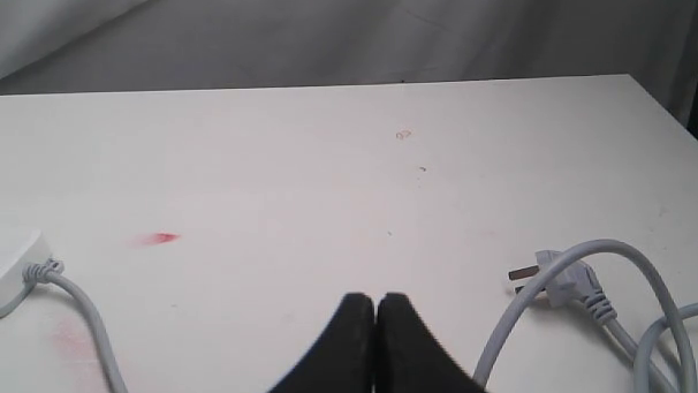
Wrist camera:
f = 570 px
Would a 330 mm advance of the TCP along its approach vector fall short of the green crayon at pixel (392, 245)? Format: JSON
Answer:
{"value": null}
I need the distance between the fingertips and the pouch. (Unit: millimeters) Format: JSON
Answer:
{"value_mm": null}
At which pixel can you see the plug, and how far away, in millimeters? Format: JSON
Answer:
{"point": [559, 280], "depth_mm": 341}
